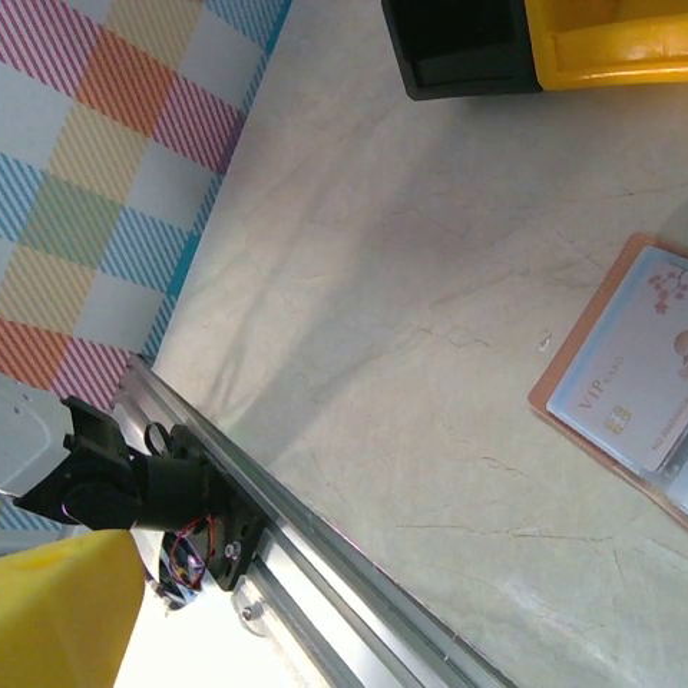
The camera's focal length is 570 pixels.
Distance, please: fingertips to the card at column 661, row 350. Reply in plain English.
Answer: 20.1 centimetres away.
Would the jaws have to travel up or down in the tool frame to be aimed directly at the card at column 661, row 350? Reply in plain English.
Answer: The gripper should go down.
